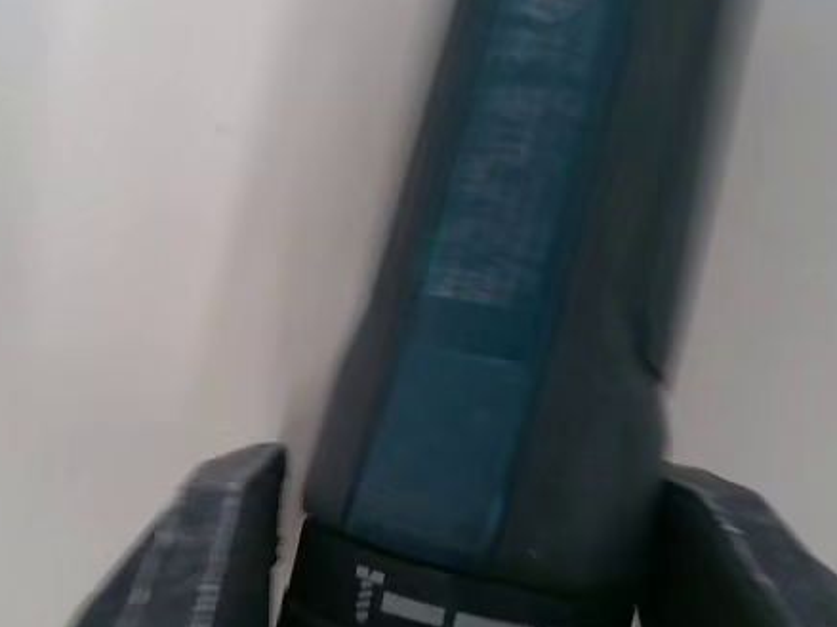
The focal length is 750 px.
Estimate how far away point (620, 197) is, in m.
0.074
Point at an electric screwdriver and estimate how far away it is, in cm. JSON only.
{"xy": [485, 477], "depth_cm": 7.1}
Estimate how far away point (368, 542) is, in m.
0.073
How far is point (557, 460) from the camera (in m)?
0.072
